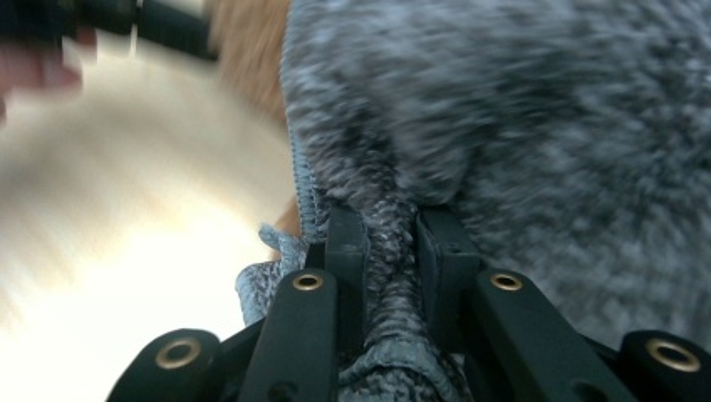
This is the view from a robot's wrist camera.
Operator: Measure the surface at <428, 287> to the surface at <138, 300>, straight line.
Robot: Roughly 16.2 centimeters.
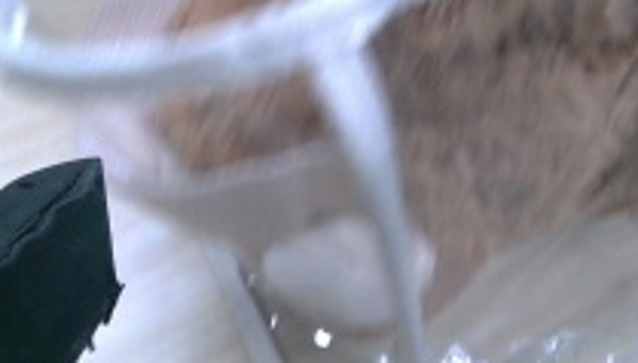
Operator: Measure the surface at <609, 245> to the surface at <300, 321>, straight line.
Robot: Roughly 14.8 centimeters.
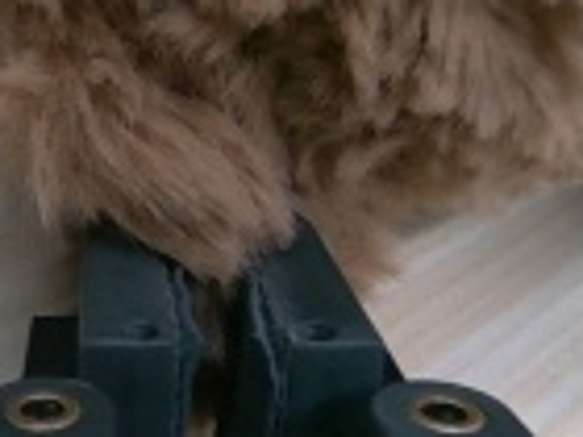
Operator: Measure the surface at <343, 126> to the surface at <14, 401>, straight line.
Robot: Roughly 4.3 centimeters.
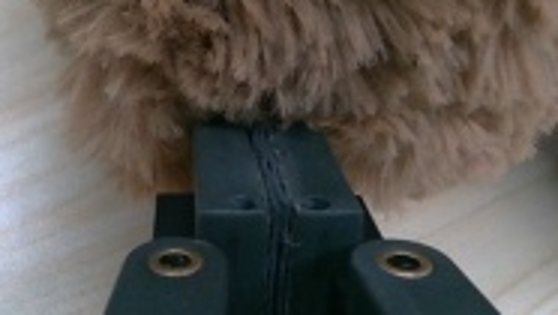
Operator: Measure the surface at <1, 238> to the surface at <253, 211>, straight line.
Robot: Roughly 7.9 centimeters.
